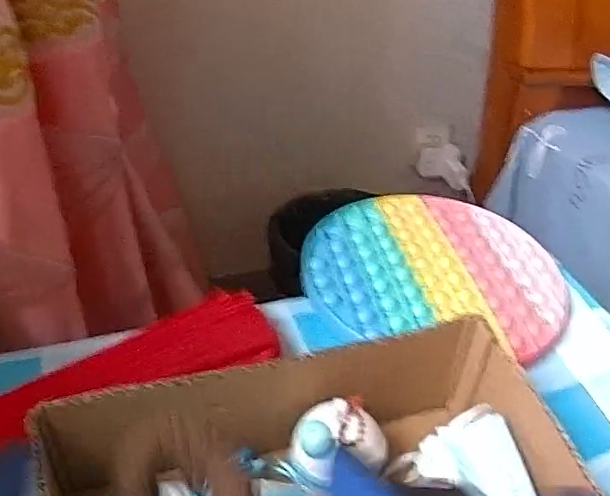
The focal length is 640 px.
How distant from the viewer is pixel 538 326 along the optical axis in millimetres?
422

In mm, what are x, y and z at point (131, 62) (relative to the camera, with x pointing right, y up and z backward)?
(-269, 302, -974)

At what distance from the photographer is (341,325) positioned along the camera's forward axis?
41.2 centimetres

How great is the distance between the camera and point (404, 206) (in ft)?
1.744

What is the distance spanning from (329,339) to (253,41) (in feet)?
2.439

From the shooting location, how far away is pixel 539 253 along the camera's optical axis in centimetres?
49.1

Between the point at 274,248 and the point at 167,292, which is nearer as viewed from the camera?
the point at 167,292

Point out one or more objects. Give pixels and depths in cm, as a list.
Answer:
- cardboard box (520, 383): 29.9 cm
- brown hair scrunchie (150, 486): 27.1 cm
- red folded fan (167, 348): 36.8 cm

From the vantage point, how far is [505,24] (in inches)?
40.18

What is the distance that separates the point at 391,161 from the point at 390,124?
81 mm

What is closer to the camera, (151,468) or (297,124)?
(151,468)

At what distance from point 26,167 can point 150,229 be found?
329 millimetres

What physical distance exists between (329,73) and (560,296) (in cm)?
75.8

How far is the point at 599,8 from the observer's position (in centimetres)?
99.4

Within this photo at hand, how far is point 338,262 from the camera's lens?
46.7cm

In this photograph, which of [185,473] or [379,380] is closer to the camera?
[185,473]

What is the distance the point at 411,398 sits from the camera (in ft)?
1.120

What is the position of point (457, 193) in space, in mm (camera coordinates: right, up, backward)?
(317, 113, -1296)
